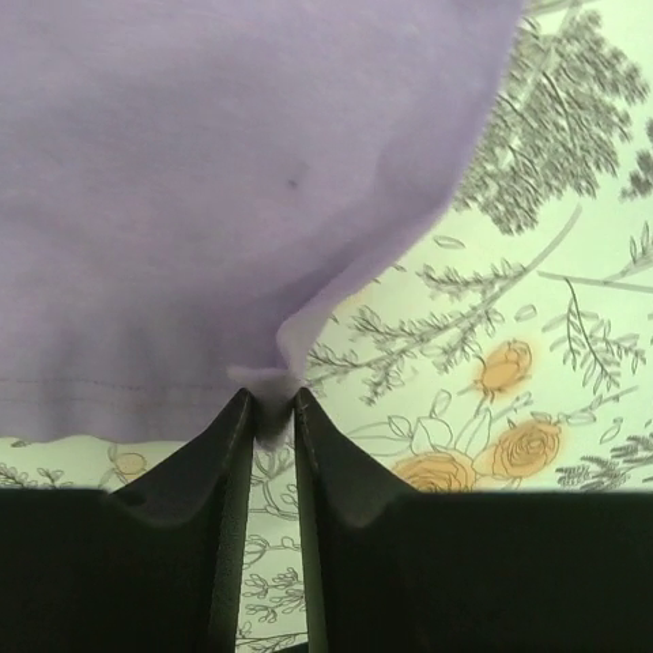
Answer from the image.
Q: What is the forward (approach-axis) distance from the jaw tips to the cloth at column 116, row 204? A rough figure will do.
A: 3 centimetres
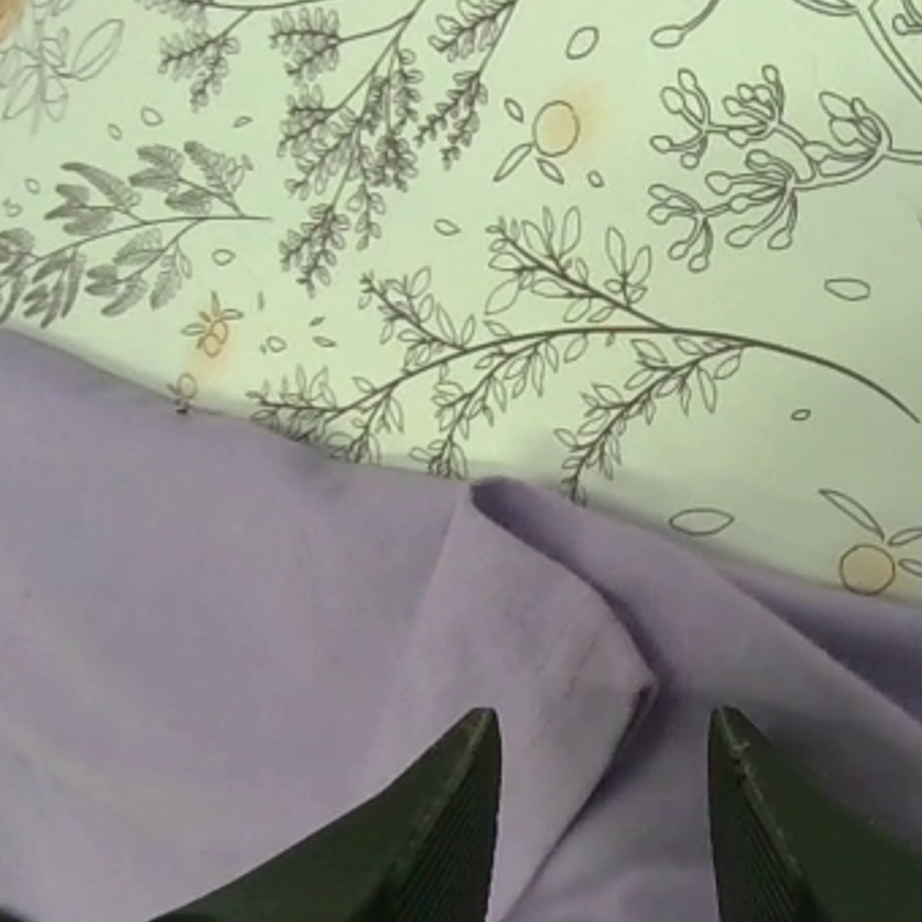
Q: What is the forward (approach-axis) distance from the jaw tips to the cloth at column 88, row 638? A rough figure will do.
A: 8 centimetres
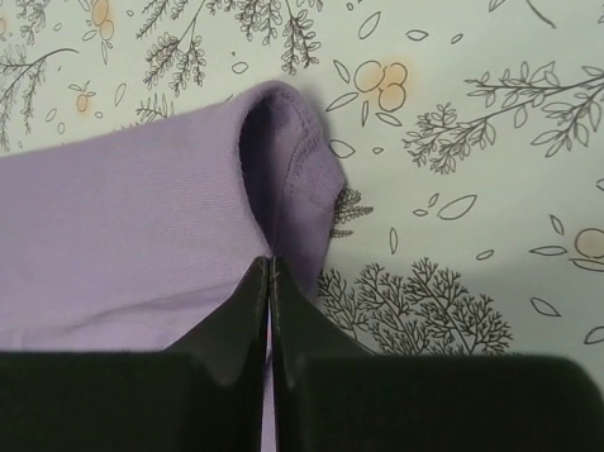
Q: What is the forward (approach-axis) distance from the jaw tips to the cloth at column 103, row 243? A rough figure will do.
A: 5 centimetres
